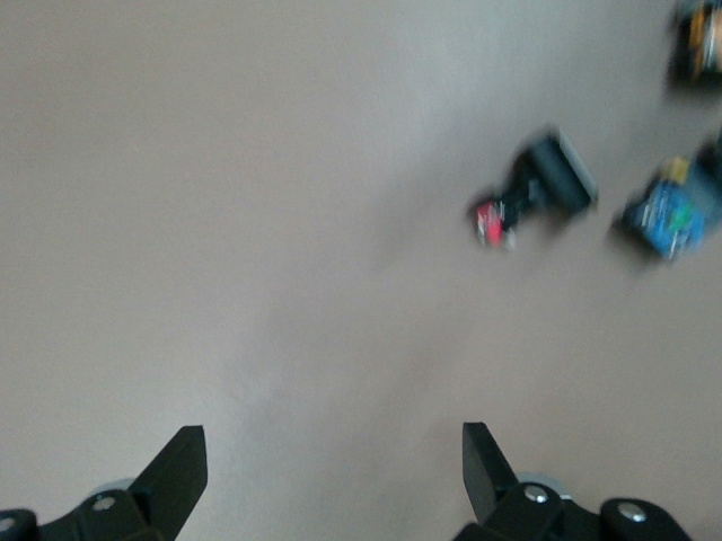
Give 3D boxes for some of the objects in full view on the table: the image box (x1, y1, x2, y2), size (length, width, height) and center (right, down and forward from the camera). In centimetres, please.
- black and red toy: [475, 131, 597, 248], [6.4, 4.5, 3.4], [9.3, -4.3, 24.9] cm

